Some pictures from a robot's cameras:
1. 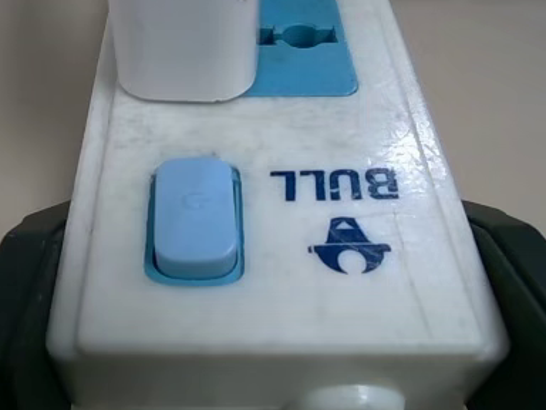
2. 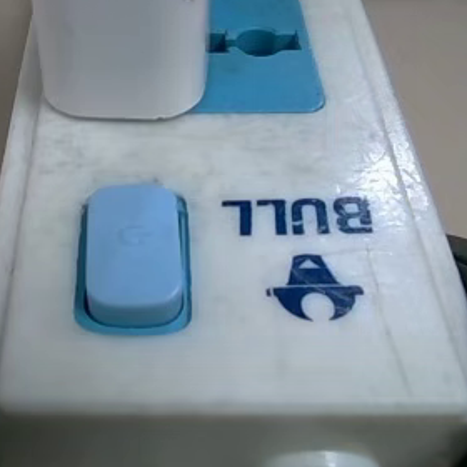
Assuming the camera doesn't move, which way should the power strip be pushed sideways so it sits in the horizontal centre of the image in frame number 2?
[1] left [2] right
[1]

